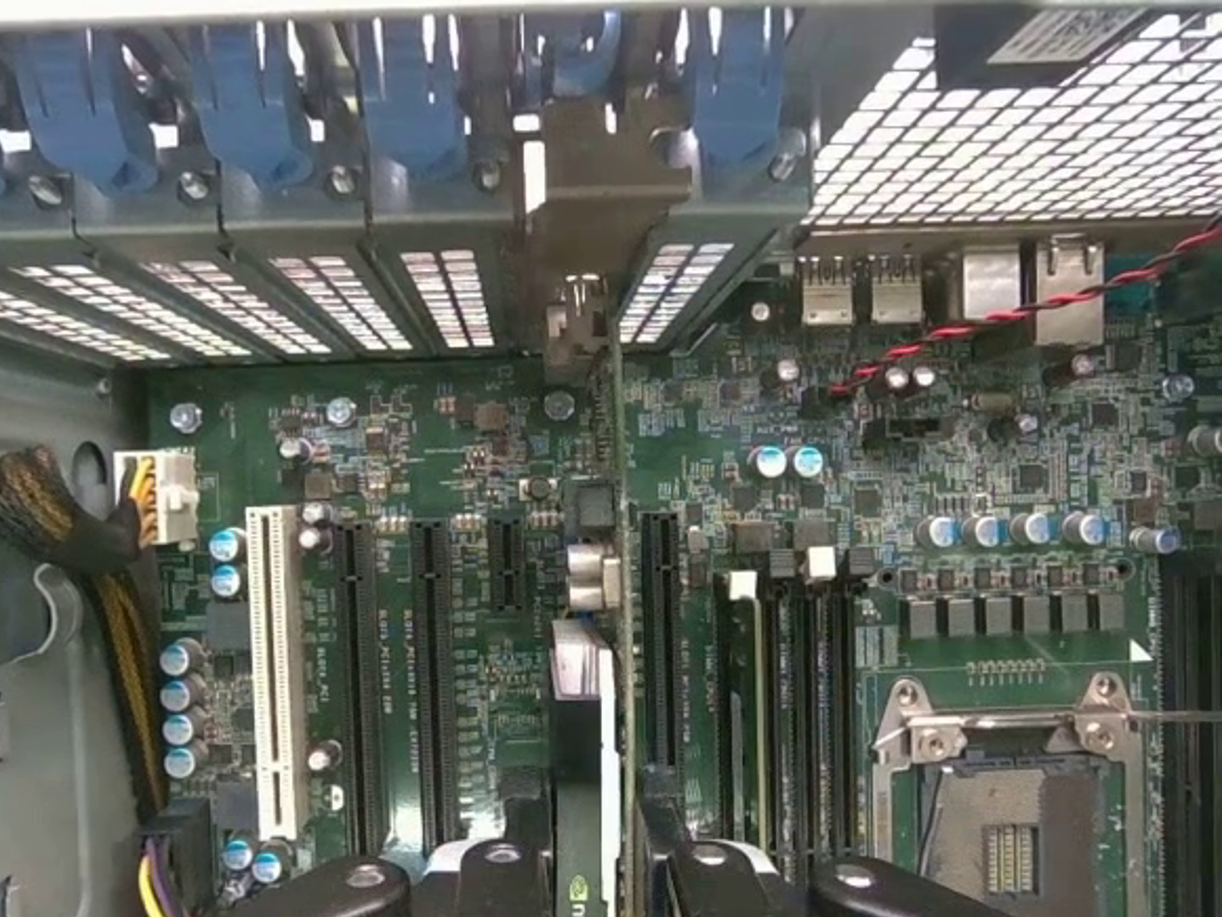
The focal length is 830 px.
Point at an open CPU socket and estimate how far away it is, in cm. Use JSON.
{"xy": [1014, 821], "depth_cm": 22.4}
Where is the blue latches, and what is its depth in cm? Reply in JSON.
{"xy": [257, 104], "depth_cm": 9.9}
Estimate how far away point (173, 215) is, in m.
0.114
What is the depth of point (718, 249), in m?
0.133
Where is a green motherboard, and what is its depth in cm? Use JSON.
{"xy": [930, 547], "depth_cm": 22.0}
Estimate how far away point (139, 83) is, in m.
0.105
